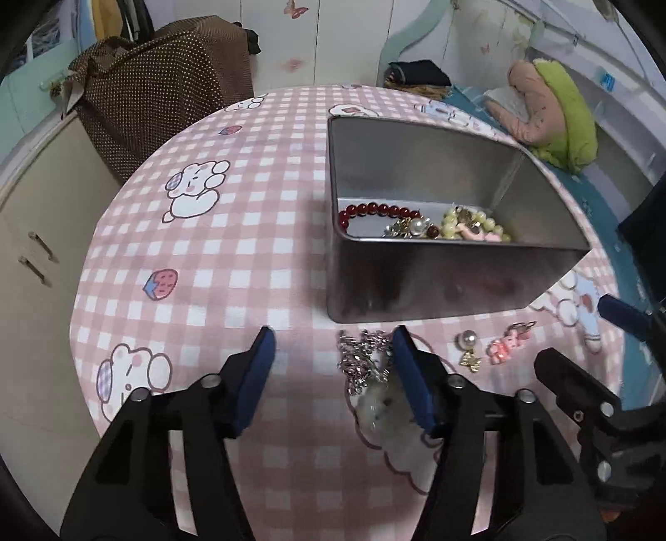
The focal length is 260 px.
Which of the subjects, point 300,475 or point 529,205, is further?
point 529,205

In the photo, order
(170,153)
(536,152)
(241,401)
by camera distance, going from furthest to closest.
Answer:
(536,152), (170,153), (241,401)

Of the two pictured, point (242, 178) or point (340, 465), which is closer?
point (340, 465)

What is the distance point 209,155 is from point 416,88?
4.208 ft

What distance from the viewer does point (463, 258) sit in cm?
8.6

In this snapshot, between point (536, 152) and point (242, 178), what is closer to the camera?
point (242, 178)

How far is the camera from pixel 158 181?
0.197m

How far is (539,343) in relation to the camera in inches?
4.98

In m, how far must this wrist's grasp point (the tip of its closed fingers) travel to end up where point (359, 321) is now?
0.015

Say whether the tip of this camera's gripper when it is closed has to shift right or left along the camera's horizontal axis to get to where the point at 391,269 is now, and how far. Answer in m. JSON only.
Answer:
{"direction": "right", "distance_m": 0.021}

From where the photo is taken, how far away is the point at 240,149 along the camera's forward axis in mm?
223

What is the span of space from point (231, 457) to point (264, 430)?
0.023 meters

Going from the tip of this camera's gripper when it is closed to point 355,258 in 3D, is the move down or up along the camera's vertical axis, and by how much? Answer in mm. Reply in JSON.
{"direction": "up", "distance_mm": 38}

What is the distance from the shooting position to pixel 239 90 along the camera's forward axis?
72.9 centimetres

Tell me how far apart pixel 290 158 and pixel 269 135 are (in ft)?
0.184

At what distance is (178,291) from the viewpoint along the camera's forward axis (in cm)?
13.6

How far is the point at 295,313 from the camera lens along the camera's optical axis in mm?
135

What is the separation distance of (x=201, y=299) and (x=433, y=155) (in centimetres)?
17.1

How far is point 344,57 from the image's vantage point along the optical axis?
106.7 centimetres

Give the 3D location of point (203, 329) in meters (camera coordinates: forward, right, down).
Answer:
(0.125, -0.072, 0.034)

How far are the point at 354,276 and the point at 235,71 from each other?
3.116 ft

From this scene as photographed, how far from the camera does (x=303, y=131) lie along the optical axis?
0.244 metres

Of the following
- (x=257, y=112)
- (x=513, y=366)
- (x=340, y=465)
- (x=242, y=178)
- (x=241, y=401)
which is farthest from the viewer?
(x=257, y=112)

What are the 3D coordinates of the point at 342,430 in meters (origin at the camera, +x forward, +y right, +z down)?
(0.103, 0.004, 0.077)

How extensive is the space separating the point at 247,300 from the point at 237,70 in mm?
944

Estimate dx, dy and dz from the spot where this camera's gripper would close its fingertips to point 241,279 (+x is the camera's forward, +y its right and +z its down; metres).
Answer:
(0.014, -0.054, -0.028)

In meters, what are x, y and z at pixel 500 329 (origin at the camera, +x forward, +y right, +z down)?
(0.133, 0.106, 0.039)
